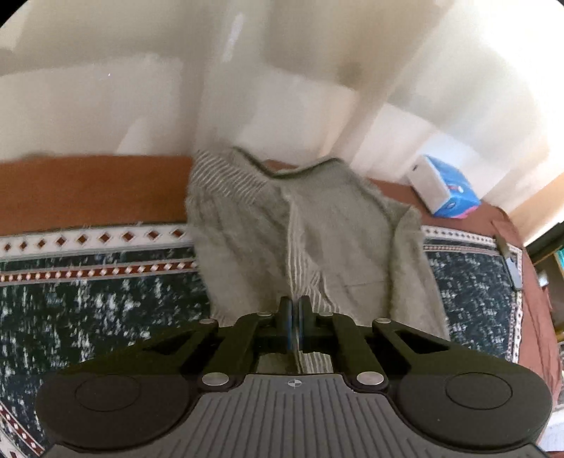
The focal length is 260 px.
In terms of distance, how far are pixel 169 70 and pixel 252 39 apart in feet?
0.268

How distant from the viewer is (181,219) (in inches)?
8.68

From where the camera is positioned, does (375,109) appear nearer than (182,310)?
No

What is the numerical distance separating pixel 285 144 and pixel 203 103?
0.113 metres

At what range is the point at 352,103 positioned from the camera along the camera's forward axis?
0.269 m

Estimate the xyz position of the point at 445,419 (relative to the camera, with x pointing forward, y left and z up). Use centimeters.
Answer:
(4.0, -3.4, -4.0)

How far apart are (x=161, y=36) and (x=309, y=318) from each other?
0.799 ft

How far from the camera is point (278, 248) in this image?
0.711 ft

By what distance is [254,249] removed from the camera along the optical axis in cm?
21.2

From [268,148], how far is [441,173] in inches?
11.11

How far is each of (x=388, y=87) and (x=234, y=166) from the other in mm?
201

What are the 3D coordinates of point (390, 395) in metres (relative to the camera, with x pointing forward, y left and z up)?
(0.054, -0.025, -0.039)

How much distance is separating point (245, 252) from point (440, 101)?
1.056 ft

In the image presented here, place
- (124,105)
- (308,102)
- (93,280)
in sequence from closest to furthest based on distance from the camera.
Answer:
(93,280)
(124,105)
(308,102)

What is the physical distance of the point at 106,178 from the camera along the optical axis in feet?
0.692

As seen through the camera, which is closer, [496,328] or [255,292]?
[255,292]

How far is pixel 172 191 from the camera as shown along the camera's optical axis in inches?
9.18

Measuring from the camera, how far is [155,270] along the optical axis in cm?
18.5

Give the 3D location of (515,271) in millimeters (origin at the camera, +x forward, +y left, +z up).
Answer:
(437, -519, -74)

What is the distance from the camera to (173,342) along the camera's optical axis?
0.076 meters

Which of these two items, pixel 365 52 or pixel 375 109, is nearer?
pixel 365 52

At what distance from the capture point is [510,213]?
64.3 centimetres

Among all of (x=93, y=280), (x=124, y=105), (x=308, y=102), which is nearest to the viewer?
(x=93, y=280)
